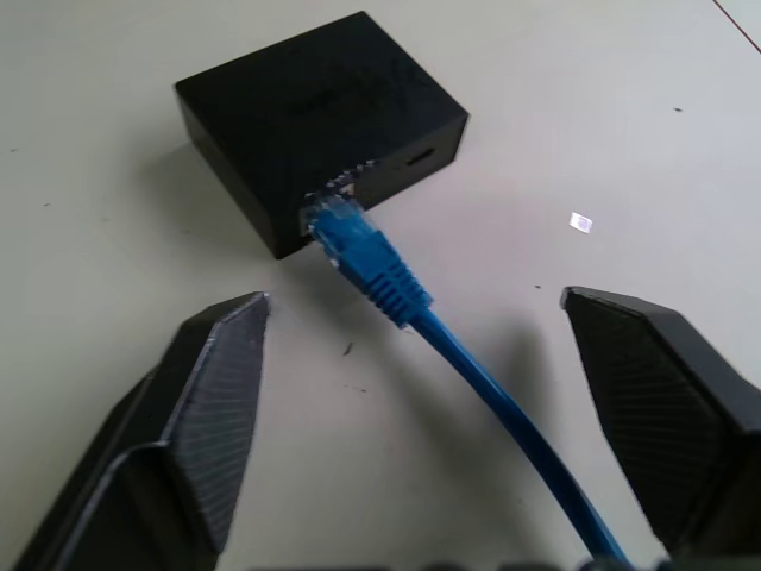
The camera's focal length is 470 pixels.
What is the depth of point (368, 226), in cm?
9.9
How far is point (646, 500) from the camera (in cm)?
7.3
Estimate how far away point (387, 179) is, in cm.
11.5
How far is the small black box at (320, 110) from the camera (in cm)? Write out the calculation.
Physical size ≈ 4.7 cm
Endpoints: (282, 42), (374, 204)
Apparent size = √((374 - 282)² + (204 - 42)²) = 186 px
Distance = focal length × physical size / apparent size = 470 × 4.7 / 186 = 11.9 cm
